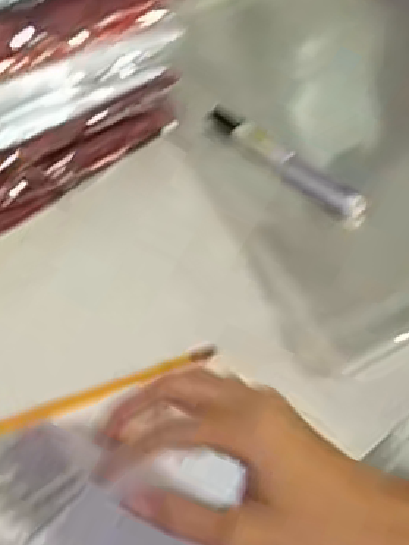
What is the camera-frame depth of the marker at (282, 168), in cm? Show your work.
Opposite edges: (209, 111), (365, 216)
True span across the view ≈ 14.0 cm
Span in the image = √((365 − 209)² + (216 − 111)²) = 188 px
Focal length ≈ 950 px
Depth = focal length × true span ÷ span in the image = 950 × 14.0 ÷ 188 = 70.7 cm
